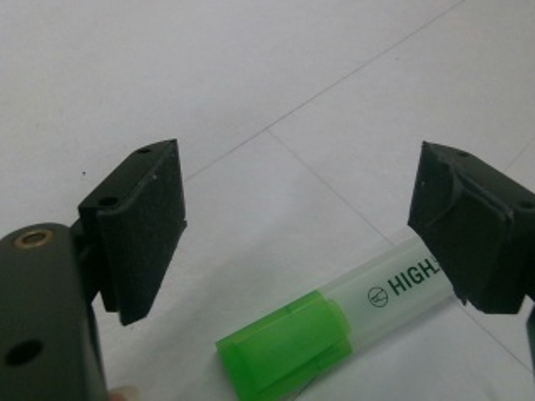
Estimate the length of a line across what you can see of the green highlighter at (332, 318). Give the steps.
True size ≈ 2.3 cm
Endpoints: (317, 289), (350, 351)
Size in pixels = √((350 − 317)² + (351 − 289)²) = 70 px
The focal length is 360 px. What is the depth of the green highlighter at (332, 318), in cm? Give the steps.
Distance from the camera = focal length × true size / size in pixels = 360 × 2.3 / 70 = 11.8 cm
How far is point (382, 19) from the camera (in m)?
0.226
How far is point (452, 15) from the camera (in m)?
0.233
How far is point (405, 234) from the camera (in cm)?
15.7
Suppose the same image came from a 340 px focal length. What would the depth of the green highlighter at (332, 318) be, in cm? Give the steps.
Distance from the camera = focal length × true size / size in pixels = 340 × 2.3 / 70 = 11.2 cm
